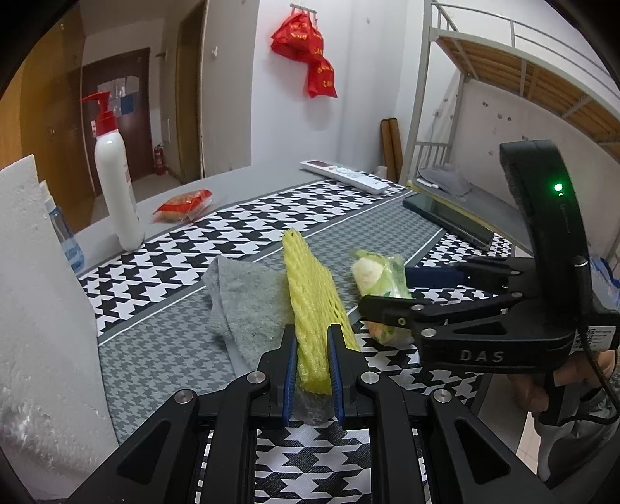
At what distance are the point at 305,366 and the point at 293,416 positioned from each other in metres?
0.047

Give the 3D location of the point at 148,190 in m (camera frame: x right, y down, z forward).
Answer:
(-1.988, -0.954, 2.283)

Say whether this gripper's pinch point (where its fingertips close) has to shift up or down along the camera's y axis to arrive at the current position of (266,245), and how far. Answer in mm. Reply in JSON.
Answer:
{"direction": "up", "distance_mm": 60}

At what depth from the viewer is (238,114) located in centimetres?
114.1

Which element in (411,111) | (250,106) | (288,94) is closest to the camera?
(250,106)

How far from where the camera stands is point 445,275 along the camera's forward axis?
17.4cm

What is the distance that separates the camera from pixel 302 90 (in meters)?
1.159

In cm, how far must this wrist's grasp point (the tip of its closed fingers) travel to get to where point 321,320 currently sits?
0.9

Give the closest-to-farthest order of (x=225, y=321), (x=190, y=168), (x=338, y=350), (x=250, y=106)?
(x=338, y=350) → (x=225, y=321) → (x=250, y=106) → (x=190, y=168)

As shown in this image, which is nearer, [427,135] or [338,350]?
[338,350]

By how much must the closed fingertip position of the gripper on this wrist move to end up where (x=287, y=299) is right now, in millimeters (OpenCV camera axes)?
(-17, -14, 38)

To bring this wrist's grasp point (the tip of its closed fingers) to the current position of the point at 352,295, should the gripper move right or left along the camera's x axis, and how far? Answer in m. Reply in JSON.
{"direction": "right", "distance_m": 0.036}

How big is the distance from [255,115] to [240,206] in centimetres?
108.4

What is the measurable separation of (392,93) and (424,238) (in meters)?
2.234

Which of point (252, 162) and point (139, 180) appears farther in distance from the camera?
point (139, 180)

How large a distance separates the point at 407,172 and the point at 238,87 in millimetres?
1116

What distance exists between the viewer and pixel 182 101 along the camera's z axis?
174.5cm

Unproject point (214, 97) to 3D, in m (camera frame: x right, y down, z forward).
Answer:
(-0.672, -1.187, 1.234)

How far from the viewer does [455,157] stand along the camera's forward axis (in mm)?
1696

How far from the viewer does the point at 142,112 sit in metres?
2.131

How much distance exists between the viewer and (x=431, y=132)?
175.7 cm

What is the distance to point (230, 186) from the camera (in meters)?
0.381

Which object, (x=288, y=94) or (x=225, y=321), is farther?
(x=288, y=94)

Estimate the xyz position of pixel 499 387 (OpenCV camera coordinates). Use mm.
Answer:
(154, 97, 131)

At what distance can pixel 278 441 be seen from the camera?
110mm

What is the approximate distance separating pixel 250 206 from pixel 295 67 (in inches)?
51.07

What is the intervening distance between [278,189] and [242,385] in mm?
355
